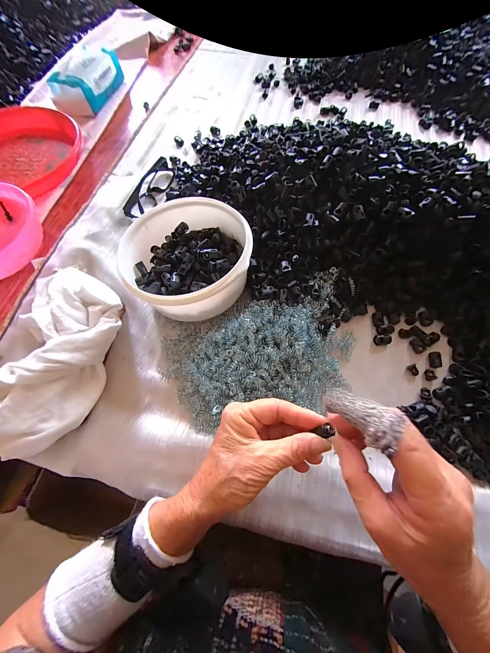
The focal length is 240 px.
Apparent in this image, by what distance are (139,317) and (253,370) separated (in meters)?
0.180

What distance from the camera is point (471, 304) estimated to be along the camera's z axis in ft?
1.020

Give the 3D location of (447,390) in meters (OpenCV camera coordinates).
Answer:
(0.244, 0.077, 0.295)

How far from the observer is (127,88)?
1.898 ft

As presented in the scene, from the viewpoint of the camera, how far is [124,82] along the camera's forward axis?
0.581 meters

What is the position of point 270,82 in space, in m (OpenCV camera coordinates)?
(0.060, -0.569, 0.569)

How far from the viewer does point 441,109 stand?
497mm

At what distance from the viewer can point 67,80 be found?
0.493m

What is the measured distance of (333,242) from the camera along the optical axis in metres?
0.320

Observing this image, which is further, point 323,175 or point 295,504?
point 323,175

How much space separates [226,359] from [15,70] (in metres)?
0.901

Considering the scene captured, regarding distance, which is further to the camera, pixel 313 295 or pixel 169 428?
pixel 313 295

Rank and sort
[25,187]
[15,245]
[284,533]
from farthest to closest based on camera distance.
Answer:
[25,187]
[15,245]
[284,533]

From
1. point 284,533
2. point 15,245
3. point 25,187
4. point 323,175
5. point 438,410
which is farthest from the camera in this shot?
point 25,187

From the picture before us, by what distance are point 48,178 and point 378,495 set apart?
2.251ft

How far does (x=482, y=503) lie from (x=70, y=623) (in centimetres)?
38.5

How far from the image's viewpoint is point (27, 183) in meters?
0.459

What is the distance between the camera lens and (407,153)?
0.321 m

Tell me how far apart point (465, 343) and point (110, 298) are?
46.6 cm

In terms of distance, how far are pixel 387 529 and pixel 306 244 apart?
288mm

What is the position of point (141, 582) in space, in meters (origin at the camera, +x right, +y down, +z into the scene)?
(-0.079, 0.195, 0.186)

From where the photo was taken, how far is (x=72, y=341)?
27.5 centimetres

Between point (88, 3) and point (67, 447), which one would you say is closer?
point (67, 447)
